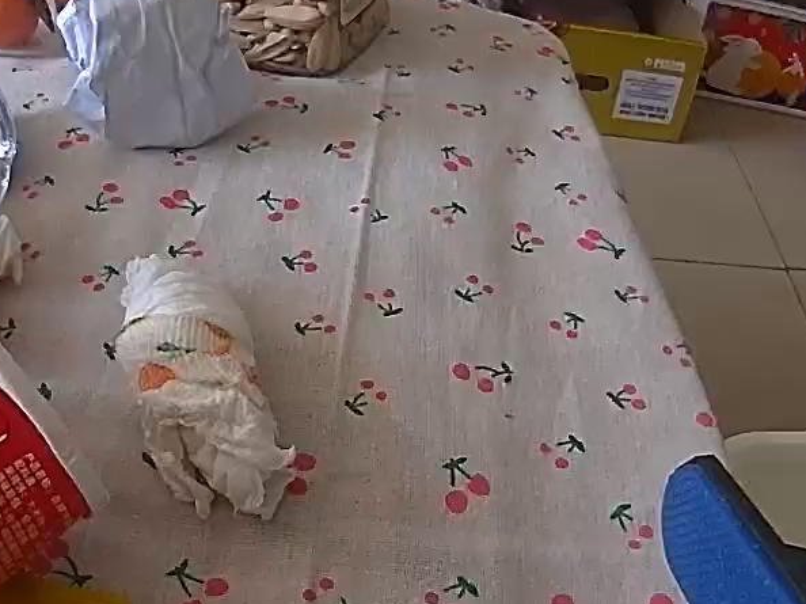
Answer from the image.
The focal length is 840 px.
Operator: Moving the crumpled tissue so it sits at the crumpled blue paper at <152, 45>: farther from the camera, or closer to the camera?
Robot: Farther
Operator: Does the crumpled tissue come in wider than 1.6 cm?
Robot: Yes
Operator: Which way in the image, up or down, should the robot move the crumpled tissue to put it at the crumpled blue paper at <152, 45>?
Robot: Up
